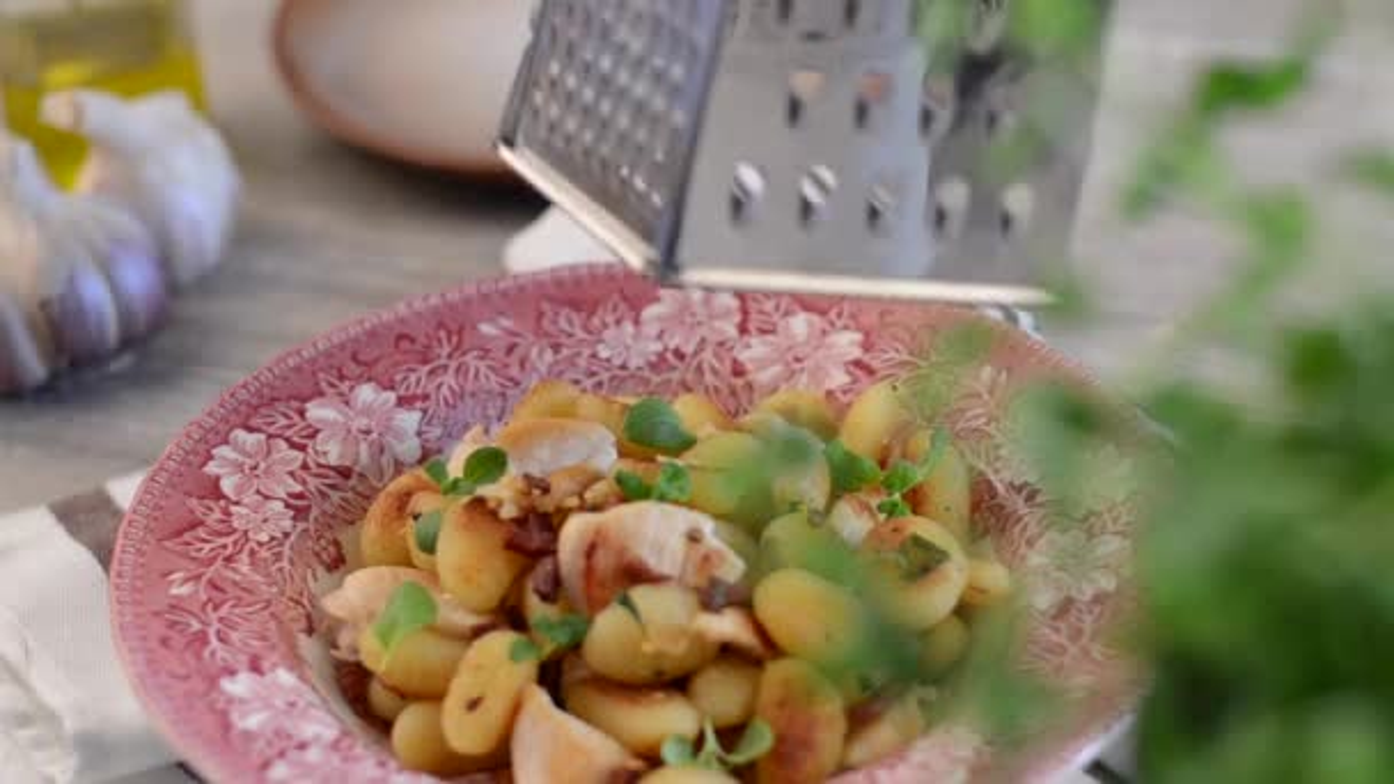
How far away from the viewer does the cooked chicken piece @ (640, 551) sit?
0.614 metres
